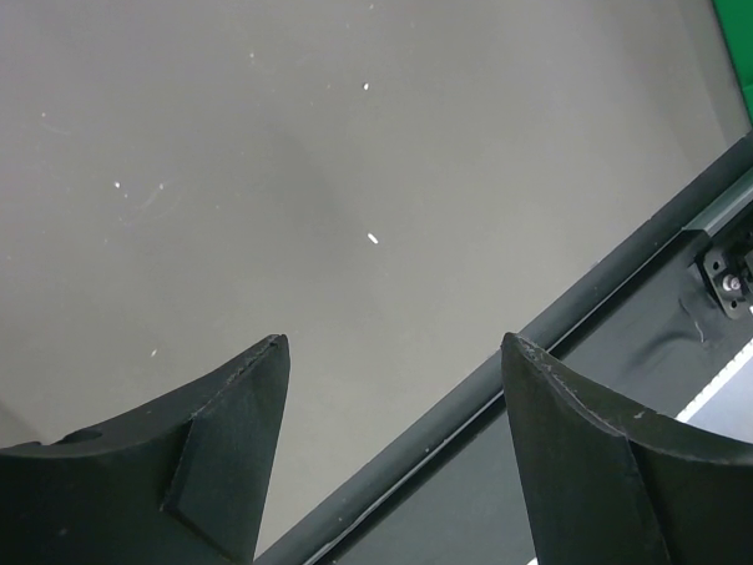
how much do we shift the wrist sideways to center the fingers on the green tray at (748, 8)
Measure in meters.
Right 0.250m
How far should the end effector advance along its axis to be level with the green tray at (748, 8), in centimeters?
29.1cm
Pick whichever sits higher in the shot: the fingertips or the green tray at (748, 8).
The green tray at (748, 8)
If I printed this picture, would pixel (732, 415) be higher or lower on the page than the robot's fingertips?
Lower
